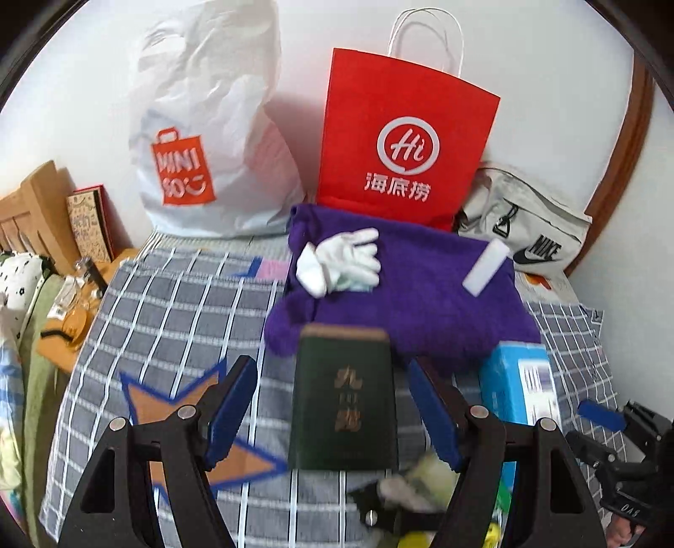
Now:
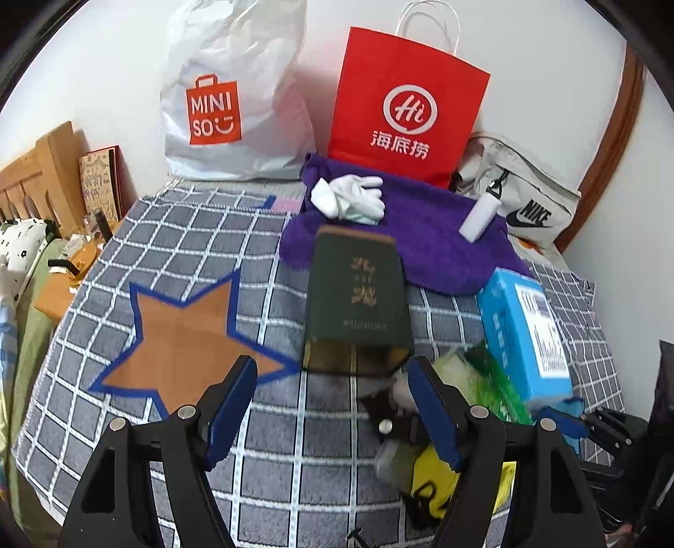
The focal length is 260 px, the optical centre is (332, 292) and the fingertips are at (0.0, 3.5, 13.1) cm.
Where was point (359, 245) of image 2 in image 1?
[346, 347]
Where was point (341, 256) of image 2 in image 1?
[325, 366]
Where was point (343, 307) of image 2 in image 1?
[326, 435]
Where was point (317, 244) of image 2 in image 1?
[301, 347]
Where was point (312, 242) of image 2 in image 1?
[297, 338]
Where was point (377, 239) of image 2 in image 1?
[366, 336]
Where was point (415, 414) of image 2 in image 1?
[400, 508]
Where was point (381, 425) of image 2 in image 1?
[368, 516]
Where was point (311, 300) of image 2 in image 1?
[295, 421]
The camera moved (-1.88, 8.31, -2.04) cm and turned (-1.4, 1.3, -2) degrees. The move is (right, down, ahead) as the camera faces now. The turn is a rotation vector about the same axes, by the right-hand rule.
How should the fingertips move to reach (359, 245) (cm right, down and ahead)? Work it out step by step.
Match in image 1: (346, 347)
Lens distortion: small
With the camera's turn undone = (346, 347) rotated by (1.4, -1.3, 2) degrees = (338, 341)
Parallax in y = 341 - 245 = 96 px
Pixels from centre = 341 - 292 = 49 px
Depth = (focal length * move down - pixels from centre * move ahead) / parallax = (260 * 8.31 - 49 * (-2.04)) / 96 = (2160.6 - (-99.96)) / 96 = 2260.56 / 96 = 23.5 cm
Right of the camera = (x - centre x) * depth / focal length = (359 - 332) * 23.5 / 260 = 2.4 cm
Down from the camera = (y - centre y) * depth / focal length = (245 - 292) * 23.5 / 260 = -4.2 cm
From the fingertips = (right, down, depth) - fingertips = (2.4, -4.2, 23.5) - (0.0, 3.5, 13.1) = (2.4, -7.7, 10.4) cm
Would closing now pinch that exact spot? no
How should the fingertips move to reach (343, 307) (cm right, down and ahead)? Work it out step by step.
Match in image 1: (326, 435)
Lens distortion: too large to triangulate
Depth by eye: about 18.1 cm
Right of the camera = (x - centre x) * depth / focal length = (343 - 332) * 18.1 / 260 = 0.8 cm
Down from the camera = (y - centre y) * depth / focal length = (307 - 292) * 18.1 / 260 = 1.0 cm
From the fingertips = (right, down, depth) - fingertips = (0.8, 1.0, 18.1) - (0.0, 3.5, 13.1) = (0.8, -2.5, 5.0) cm
Would closing now pinch that exact spot? no
